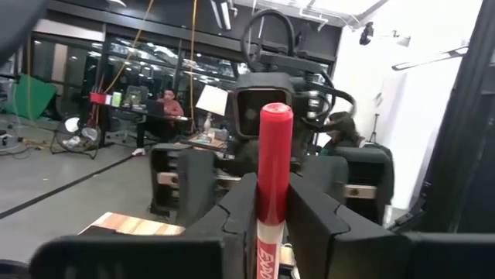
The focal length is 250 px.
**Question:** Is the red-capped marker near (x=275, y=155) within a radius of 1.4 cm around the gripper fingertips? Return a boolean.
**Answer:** false

